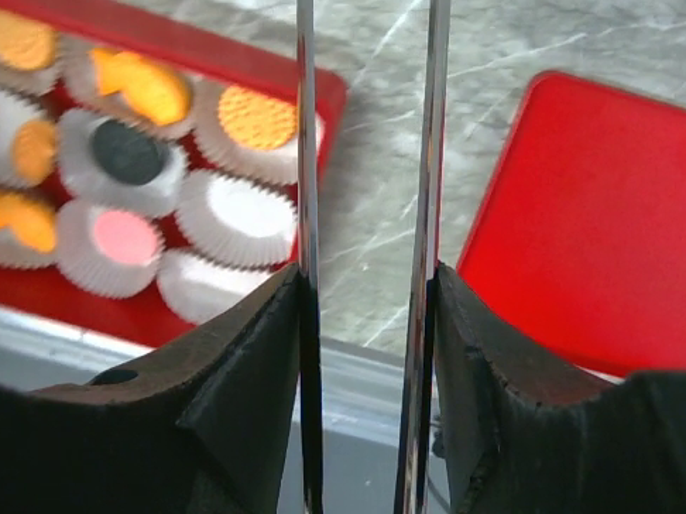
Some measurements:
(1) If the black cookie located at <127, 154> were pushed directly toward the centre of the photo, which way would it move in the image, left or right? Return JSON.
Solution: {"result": "right"}
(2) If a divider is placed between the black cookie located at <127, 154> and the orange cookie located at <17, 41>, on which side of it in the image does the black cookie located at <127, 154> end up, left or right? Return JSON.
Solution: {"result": "right"}
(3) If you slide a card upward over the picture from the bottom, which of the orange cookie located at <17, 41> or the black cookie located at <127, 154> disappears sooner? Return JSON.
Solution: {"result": "the black cookie"}
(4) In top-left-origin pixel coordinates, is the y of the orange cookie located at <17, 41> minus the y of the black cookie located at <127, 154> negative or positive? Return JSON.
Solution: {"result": "negative"}
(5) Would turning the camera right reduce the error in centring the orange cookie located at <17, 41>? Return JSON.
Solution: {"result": "no"}
